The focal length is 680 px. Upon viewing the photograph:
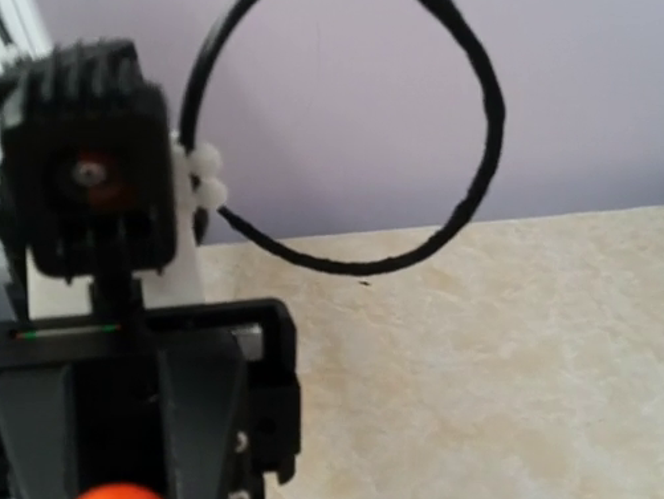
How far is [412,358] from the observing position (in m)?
0.608

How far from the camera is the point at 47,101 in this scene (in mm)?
121

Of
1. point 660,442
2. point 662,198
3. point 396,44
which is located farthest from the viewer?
point 662,198

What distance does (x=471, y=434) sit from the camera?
0.542m

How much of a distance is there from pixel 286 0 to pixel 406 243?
0.289 m

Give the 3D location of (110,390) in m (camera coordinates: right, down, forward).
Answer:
(-0.057, 0.037, 0.168)

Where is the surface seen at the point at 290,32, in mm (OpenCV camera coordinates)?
(-41, -218, 661)

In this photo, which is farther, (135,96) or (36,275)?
(36,275)

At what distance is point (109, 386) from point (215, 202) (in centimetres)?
5.7

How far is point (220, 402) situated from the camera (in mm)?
157

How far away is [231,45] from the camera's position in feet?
2.167

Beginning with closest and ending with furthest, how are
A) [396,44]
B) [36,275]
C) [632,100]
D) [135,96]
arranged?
[135,96] → [36,275] → [396,44] → [632,100]

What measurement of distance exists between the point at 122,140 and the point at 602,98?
2.433 ft

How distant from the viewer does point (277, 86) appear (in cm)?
69.5

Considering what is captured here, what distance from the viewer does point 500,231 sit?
76.0 centimetres

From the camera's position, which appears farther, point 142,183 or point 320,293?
point 320,293

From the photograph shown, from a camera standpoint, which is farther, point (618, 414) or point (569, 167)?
point (569, 167)

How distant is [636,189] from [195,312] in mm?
799

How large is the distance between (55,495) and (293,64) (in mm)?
601

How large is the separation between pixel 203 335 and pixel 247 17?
1.747 feet

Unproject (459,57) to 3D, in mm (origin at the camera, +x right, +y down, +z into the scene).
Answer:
(137, -204, 703)

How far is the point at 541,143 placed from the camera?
0.786 metres

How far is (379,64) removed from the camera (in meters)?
0.696
